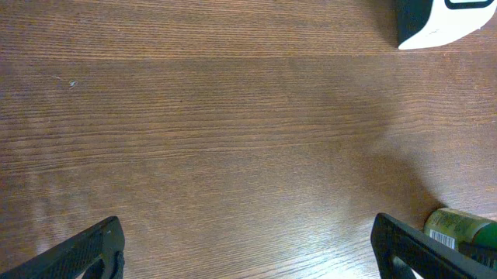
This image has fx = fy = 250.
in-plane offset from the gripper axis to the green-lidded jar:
right 254 mm; down 154 mm
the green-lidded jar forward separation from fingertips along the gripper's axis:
150 mm
